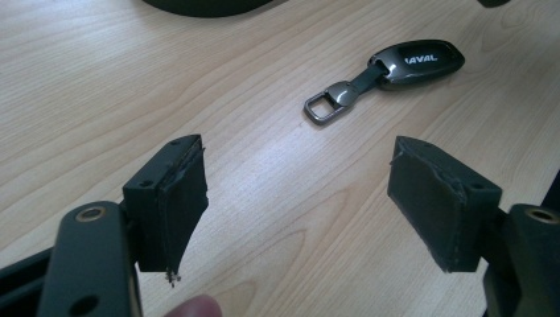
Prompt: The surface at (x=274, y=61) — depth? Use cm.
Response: About 22.5 centimeters

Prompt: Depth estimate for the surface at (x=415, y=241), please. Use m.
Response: About 0.172 meters

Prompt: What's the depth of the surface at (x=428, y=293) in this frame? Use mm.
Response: About 159 millimeters

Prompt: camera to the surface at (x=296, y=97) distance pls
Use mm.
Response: About 212 millimeters

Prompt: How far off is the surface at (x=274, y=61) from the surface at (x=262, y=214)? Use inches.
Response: About 4.9 inches

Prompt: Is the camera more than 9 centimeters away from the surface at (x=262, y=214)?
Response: Yep

